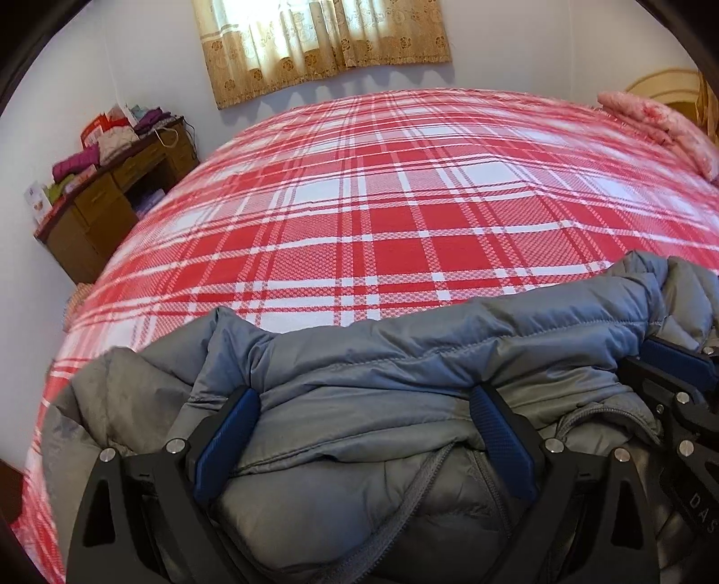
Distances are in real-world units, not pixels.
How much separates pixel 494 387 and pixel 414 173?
19.7 cm

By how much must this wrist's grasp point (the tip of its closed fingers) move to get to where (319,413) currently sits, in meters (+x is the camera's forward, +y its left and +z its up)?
(-0.036, 0.015, -0.001)

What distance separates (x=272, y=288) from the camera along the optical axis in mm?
158

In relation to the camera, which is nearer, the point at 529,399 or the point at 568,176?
the point at 529,399

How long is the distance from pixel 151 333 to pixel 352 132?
0.371 metres

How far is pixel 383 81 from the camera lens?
3.904 feet

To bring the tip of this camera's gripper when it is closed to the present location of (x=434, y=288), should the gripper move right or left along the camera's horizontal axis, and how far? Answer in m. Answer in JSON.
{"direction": "right", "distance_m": 0.037}

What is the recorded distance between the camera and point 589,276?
0.123 meters

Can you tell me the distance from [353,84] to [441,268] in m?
1.668

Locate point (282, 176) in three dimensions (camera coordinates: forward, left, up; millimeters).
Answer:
(273, 87, 149)

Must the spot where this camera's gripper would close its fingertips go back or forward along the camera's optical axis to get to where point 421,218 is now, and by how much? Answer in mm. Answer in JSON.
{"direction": "forward", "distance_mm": 46}

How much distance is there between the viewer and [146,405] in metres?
0.090

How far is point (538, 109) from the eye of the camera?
424 mm

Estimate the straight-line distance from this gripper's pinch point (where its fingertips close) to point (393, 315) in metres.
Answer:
0.036

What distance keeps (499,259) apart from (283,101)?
1.750 metres

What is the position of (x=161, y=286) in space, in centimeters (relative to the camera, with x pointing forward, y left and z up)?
(18.5, 16.4, 2.1)

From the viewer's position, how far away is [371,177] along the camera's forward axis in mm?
229

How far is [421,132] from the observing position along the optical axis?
1.006 ft

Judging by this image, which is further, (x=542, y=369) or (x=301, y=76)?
(x=301, y=76)

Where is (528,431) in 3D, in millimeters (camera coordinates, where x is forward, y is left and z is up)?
(68, -50, -36)

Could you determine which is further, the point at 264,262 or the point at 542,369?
the point at 264,262

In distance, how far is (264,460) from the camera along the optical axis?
83 millimetres

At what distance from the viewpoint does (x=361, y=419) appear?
90mm

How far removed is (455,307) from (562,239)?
0.357 feet

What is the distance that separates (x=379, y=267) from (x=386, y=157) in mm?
172

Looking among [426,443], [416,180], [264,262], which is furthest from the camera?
[416,180]

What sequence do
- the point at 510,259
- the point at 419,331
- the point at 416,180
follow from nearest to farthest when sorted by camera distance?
the point at 419,331 → the point at 510,259 → the point at 416,180
